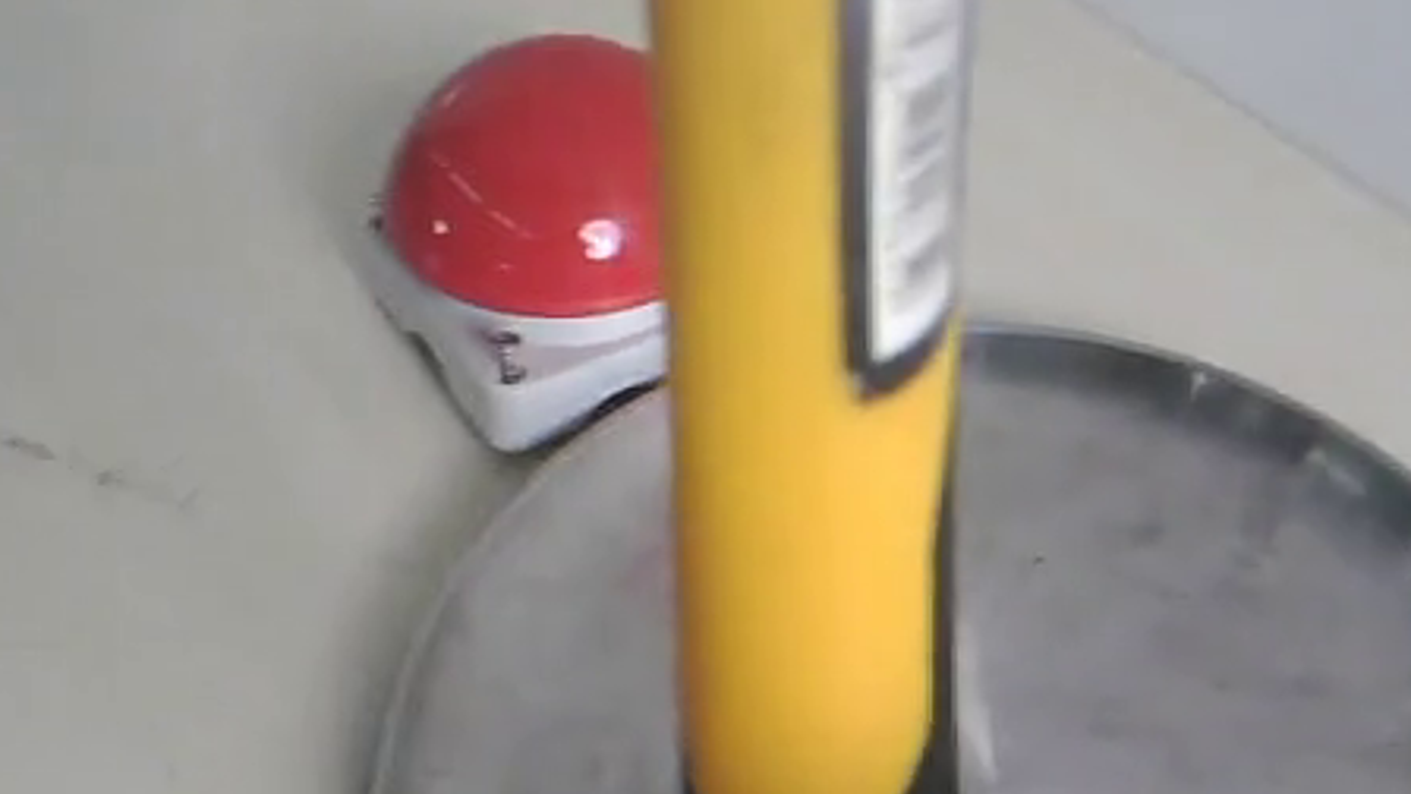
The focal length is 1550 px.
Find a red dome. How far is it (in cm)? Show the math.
Location: (536, 174)
Edge pixels: (515, 46), (522, 314)
Apparent span = sqrt((522 - 515)^2 + (314 - 46)^2) = 268 px
Actual span: about 7.1 cm
Distance = focal length * actual span / apparent span = 1550 * 7.1 / 268 = 41.1 cm
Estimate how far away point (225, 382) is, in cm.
42.2
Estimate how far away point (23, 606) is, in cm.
37.4
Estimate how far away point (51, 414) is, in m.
0.413
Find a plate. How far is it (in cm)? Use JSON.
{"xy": [1277, 719], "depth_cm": 36.6}
